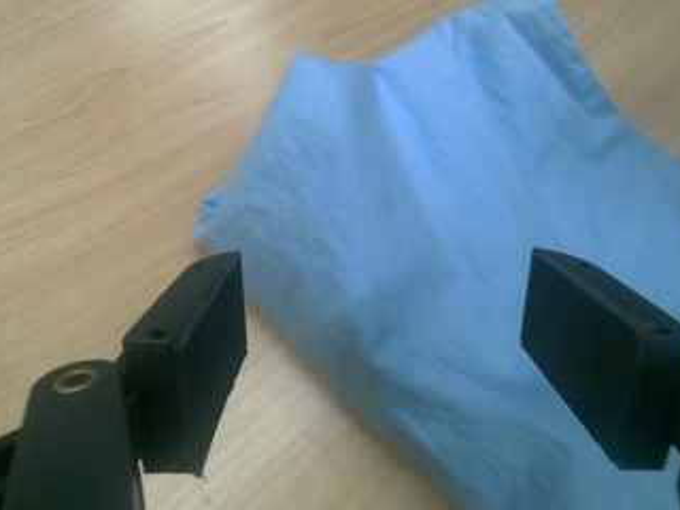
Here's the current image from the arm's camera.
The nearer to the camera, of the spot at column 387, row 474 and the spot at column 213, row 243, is the spot at column 387, row 474.
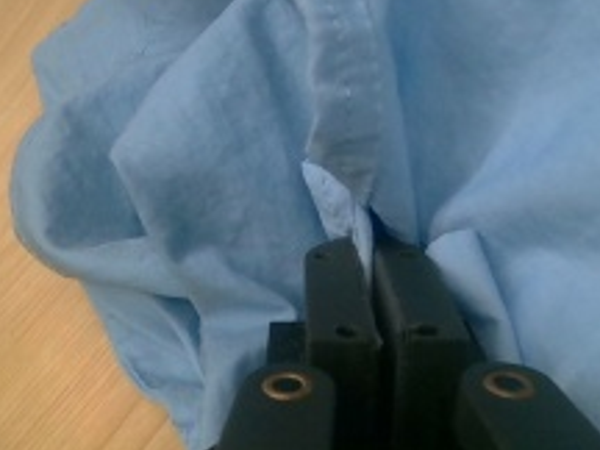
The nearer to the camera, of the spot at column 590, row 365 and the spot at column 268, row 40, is the spot at column 590, row 365.
